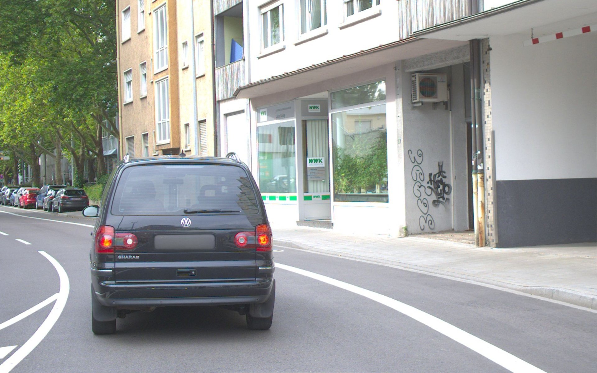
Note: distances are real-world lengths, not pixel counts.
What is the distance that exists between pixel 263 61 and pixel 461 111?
10232 millimetres

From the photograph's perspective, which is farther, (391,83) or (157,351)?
(391,83)

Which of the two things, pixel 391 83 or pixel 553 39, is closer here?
pixel 553 39

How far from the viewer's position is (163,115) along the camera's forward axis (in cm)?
4362

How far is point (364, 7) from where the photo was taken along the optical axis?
24998mm

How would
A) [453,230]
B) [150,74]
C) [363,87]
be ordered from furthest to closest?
1. [150,74]
2. [363,87]
3. [453,230]

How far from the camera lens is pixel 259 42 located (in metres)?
32.0

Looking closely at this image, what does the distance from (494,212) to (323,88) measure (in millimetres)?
8770

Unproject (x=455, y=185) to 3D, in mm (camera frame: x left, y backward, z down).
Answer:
(-3375, -22698, 52)

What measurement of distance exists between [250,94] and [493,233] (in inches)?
475

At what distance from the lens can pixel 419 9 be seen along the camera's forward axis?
2189 cm

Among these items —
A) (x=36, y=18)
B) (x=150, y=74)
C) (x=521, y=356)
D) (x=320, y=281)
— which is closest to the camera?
(x=521, y=356)

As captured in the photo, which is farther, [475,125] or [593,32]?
[475,125]

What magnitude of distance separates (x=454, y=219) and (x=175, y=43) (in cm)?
2038

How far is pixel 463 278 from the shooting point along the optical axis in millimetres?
15819

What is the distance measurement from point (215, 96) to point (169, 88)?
5.65 meters

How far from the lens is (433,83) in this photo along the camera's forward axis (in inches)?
876

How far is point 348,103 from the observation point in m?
25.9

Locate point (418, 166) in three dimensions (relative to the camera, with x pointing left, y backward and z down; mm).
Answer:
(-2570, -22432, -335)

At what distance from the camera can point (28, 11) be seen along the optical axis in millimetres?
55096

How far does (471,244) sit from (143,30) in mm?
29101

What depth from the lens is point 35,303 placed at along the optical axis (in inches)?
529

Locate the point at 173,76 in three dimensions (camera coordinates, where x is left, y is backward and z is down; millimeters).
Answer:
(4676, -40567, -4020)
